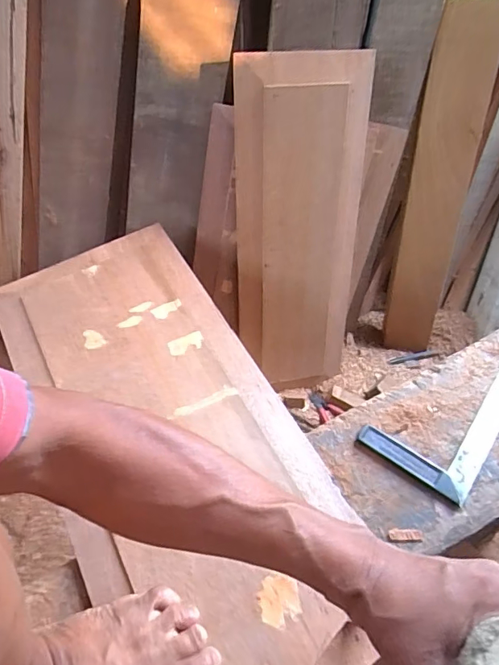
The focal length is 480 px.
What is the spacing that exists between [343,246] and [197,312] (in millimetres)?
324

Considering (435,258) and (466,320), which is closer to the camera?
(435,258)

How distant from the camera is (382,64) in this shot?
768 mm

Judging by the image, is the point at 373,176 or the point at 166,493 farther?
the point at 373,176

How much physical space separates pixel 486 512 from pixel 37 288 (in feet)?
2.135

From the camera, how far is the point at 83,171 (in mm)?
750

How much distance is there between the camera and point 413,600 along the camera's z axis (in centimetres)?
28.3

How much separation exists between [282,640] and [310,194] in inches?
24.31

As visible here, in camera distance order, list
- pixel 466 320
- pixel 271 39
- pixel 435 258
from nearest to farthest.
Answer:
pixel 271 39, pixel 435 258, pixel 466 320

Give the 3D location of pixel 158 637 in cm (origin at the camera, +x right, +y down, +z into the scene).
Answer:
(-8.2, 27.5, 43.9)

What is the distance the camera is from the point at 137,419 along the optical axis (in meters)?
0.330

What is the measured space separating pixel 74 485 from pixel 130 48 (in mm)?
649

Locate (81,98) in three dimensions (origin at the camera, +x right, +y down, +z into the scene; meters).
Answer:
(-0.238, -0.332, 0.678)

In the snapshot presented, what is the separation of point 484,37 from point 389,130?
197 millimetres

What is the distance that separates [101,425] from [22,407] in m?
0.054

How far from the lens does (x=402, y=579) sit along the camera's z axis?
0.295 m

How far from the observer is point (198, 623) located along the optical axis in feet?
1.506

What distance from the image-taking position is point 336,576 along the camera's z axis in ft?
0.982

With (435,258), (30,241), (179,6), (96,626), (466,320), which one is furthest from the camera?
(466,320)

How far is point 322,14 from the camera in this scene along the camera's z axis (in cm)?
69.7

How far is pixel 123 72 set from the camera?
2.374 ft

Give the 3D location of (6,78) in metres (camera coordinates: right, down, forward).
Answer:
(-0.324, -0.338, 0.636)

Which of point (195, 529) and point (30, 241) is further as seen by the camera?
point (30, 241)
